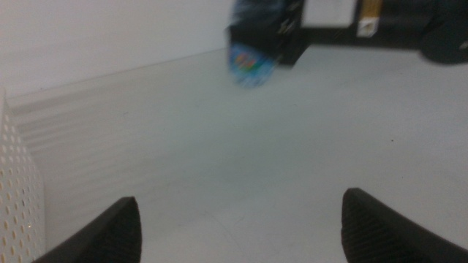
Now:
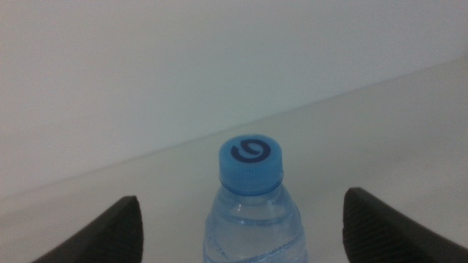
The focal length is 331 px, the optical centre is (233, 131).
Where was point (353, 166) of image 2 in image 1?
[292, 82]
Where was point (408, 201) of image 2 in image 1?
[319, 103]
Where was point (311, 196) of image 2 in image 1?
[260, 99]
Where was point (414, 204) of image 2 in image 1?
[322, 105]
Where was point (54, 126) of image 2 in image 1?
[86, 42]
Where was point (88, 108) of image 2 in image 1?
[109, 31]
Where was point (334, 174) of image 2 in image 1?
[278, 86]
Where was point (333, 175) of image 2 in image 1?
[277, 87]
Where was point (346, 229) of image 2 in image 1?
on the gripper
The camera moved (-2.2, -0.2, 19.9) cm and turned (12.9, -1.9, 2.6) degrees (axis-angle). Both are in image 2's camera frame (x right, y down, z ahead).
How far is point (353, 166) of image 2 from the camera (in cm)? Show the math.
Match in image 1: (292, 82)
Lens distortion: small
Without the rotation = (292, 82) rotated by (-12.9, 1.9, -2.6) degrees = (302, 154)
Shift in x = 302 - 353 = -51 px
Pixels from centre = 302 - 233 = 69 px
Depth = (focal length * move right - pixels from centre * move ahead) / shift = (331 * (-2.2) - 69 * 19.9) / (-51) = (-728.2 - 1373.1) / (-51) = -2101.3 / (-51) = 41.2 cm
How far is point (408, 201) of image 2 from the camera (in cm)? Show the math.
Match in image 1: (319, 103)
Lens distortion: small
Without the rotation = (319, 103) rotated by (-12.9, 1.9, -2.6) degrees = (332, 174)
Shift in x = 332 - 408 = -76 px
Pixels from centre = 332 - 233 = 99 px
Depth = (focal length * move right - pixels from centre * move ahead) / shift = (331 * (-2.2) - 99 * 19.9) / (-76) = (-728.2 - 1970.1) / (-76) = -2698.3 / (-76) = 35.5 cm
